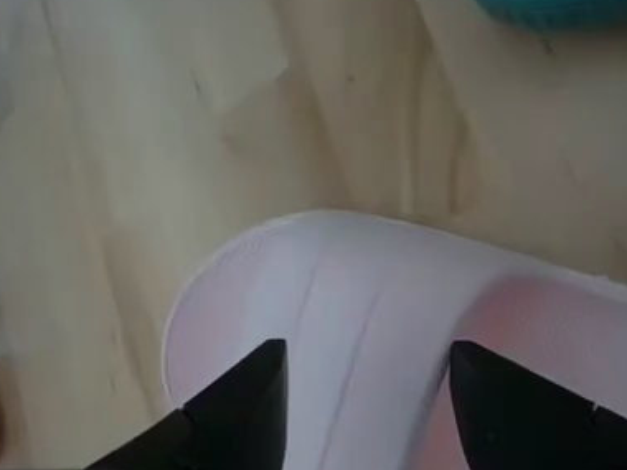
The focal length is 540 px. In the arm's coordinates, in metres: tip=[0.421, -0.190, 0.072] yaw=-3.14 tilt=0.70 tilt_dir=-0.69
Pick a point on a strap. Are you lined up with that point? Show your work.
Strap: pixel (360, 404)
Where the gripper would land if lowered straight down: (415, 361)
Gap right in the picture ≈ -0.015 m
Gap up in the picture ≈ -0.011 m
Picture right, in the arm's axes = (cos(yaw), sin(yaw)) = (cos(-3.14), sin(-3.14)) = (-1.000, -0.002)
Picture up, in the arm's axes = (-sin(yaw), cos(yaw)) = (0.002, -1.000)
Move = gap right * picture right + gap up * picture up = -0.015 * (-1.000, -0.002) + (-0.011) * (0.002, -1.000) = (0.015, 0.011) m
Goal = tip + move = (0.421, -0.190) + (0.015, 0.011) = (0.436, -0.179) m
Distance to move = sqrt(0.015^2 + 0.011^2) = 0.019 m
Lined up (within 0.02 m)? 0.019 < 0.02, so yes
